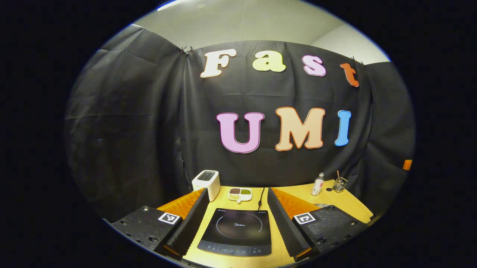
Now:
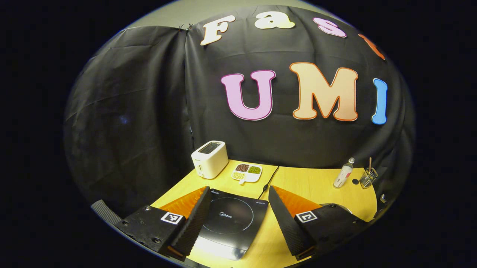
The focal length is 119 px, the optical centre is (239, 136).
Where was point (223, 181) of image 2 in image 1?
[222, 202]
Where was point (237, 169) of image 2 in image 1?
[230, 192]
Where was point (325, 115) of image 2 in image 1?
[298, 146]
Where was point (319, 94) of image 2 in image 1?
[295, 131]
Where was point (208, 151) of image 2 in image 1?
[206, 179]
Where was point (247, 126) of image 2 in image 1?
[237, 158]
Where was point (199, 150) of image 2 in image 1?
[198, 178]
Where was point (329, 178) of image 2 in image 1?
[307, 190]
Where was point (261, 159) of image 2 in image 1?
[249, 183]
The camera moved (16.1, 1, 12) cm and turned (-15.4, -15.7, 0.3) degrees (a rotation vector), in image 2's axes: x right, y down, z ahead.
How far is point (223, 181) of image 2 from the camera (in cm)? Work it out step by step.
In image 1: (222, 202)
Lens distortion: too large to triangulate
Depth ≈ 59.5 cm
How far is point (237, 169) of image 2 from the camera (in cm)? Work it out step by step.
In image 1: (230, 192)
Lens distortion: too large to triangulate
Depth ≈ 67.3 cm
